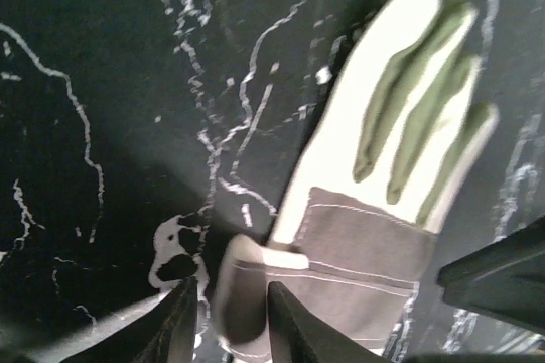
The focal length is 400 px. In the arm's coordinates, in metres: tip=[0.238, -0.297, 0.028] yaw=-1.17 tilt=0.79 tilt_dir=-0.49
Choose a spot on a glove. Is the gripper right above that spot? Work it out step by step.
Glove: pixel (397, 142)
Where the gripper would land: (217, 279)
Gap right in the picture ~ 0.101 m
Gap up in the picture ~ 0.044 m
Picture right, in the arm's axes = (cos(yaw), sin(yaw)) = (cos(-1.17), sin(-1.17)) = (0.390, -0.921)
Picture up, in the arm's axes = (-sin(yaw), cos(yaw)) = (0.921, 0.390)
Move = gap right * picture right + gap up * picture up = 0.101 * (0.390, -0.921) + 0.044 * (0.921, 0.390) = (0.080, -0.076) m
Goal = tip + move = (0.238, -0.297) + (0.080, -0.076) = (0.318, -0.373) m
Length of the move = sqrt(0.080**2 + (-0.076)**2) = 0.110 m
Lined up (within 0.02 m)? 0.110 >= 0.02, so no
